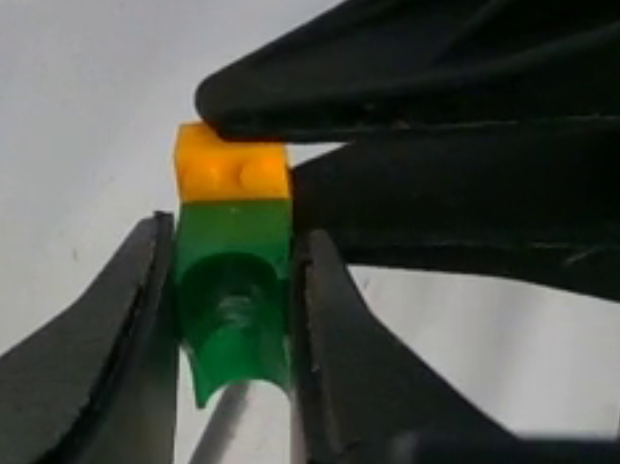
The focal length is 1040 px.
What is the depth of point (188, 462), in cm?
42.8
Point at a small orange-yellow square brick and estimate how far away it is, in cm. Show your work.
Position in the image: (220, 170)
Edges: (175, 163), (286, 163)
Span in pixels = 286 − 175 = 111 px
Real span ≈ 1.6 cm
Depth = focal length × real span ÷ span in pixels = 1040 × 1.6 ÷ 111 = 15.0 cm
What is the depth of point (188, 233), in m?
0.14
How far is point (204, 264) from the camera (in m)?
0.14
